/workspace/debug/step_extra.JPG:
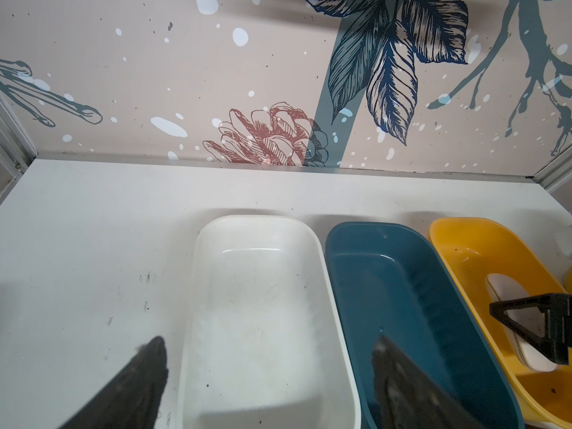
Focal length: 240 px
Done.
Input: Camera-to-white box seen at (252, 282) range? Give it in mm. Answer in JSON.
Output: {"value_mm": 340}
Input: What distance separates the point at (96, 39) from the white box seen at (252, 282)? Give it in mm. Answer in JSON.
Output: {"value_mm": 403}
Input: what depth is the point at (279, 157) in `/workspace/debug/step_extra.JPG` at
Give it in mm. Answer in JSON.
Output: {"value_mm": 530}
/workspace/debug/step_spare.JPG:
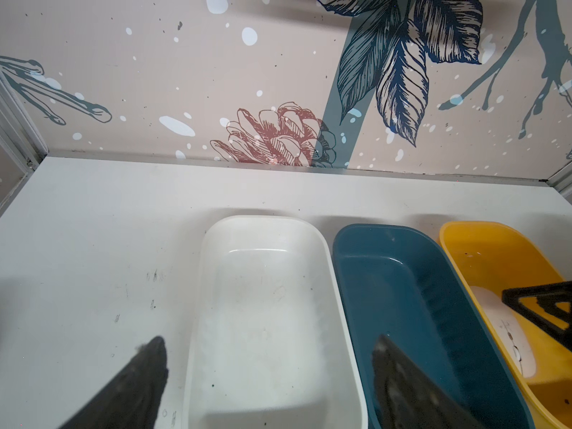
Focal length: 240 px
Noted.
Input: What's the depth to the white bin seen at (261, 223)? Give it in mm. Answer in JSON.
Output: {"value_mm": 338}
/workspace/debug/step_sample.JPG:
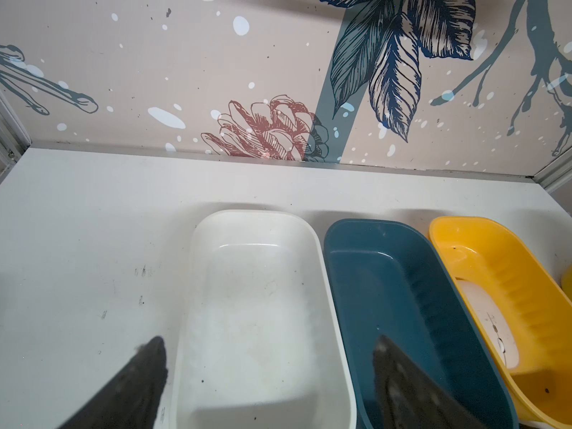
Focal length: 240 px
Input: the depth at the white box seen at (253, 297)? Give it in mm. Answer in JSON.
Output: {"value_mm": 322}
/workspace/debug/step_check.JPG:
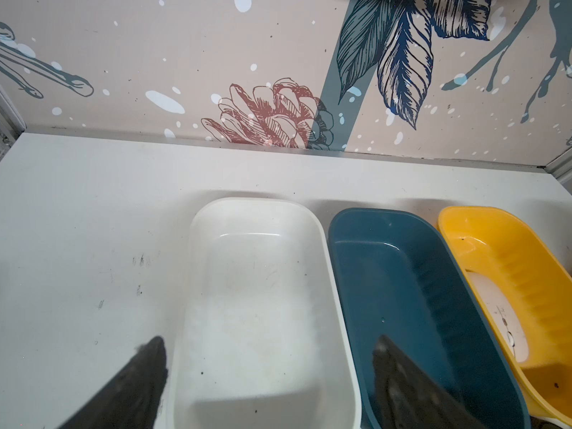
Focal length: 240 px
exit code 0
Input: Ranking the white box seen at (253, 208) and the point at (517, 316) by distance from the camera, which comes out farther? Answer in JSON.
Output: {"value": "point at (517, 316)"}
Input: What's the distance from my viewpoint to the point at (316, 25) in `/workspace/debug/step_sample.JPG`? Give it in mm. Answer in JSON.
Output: {"value_mm": 368}
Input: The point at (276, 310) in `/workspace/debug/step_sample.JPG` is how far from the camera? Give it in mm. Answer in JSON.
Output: {"value_mm": 319}
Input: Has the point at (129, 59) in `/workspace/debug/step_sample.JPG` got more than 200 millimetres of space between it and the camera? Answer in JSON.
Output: {"value": true}
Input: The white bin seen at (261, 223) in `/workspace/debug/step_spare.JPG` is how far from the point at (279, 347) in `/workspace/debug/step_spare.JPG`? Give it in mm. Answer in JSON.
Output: {"value_mm": 148}
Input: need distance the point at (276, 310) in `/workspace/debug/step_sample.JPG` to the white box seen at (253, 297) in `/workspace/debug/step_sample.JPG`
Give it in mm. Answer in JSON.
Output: {"value_mm": 34}
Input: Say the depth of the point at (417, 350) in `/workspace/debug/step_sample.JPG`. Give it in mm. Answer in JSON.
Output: {"value_mm": 333}
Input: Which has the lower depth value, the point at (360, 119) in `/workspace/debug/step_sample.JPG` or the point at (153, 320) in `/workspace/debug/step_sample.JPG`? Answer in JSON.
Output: {"value": "point at (153, 320) in `/workspace/debug/step_sample.JPG`"}
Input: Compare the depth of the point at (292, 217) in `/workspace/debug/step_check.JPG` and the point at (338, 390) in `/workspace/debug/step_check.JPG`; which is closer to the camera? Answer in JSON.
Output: {"value": "point at (338, 390) in `/workspace/debug/step_check.JPG`"}
